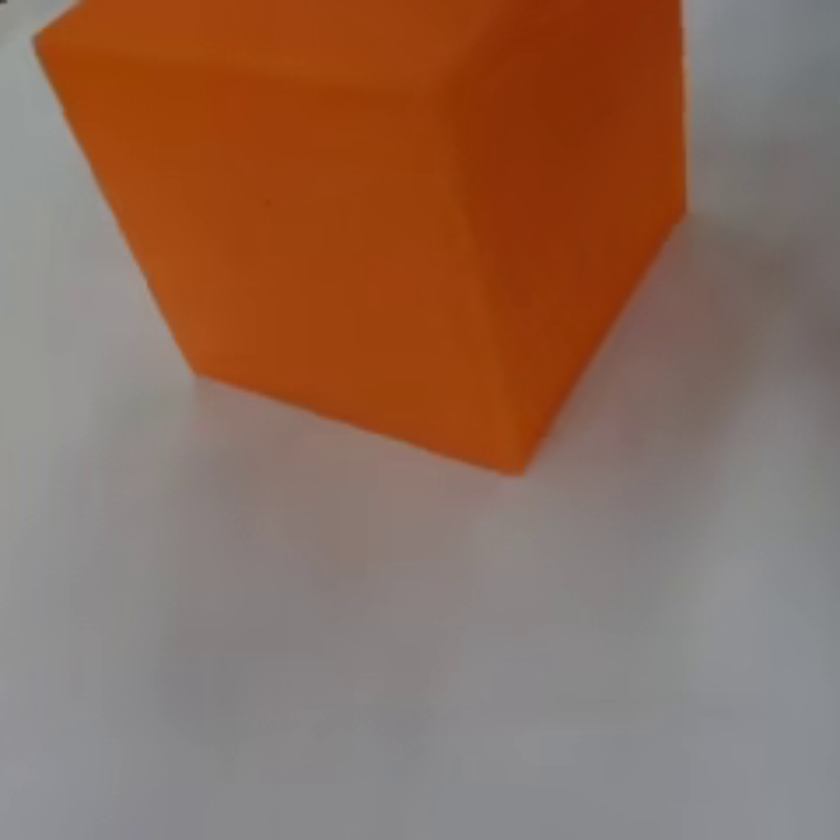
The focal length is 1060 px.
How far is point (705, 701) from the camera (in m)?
0.10
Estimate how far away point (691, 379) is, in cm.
12.3
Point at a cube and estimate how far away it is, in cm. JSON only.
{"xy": [386, 211], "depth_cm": 10.2}
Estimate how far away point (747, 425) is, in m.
0.12
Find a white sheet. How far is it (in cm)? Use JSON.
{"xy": [281, 666], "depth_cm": 11.4}
